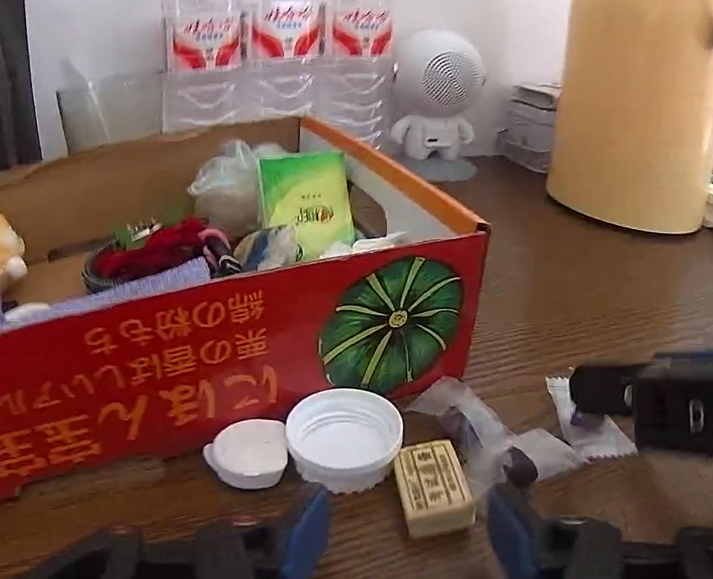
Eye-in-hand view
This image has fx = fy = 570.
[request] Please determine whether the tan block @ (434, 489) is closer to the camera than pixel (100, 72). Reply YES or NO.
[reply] YES
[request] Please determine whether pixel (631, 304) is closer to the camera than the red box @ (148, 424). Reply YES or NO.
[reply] NO
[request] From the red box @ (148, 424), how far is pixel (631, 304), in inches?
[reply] 10.4 inches
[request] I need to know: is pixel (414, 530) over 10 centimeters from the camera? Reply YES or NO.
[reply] YES
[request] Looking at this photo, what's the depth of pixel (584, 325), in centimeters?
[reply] 28.4 centimeters
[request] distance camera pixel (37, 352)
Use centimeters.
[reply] 15.5 centimeters
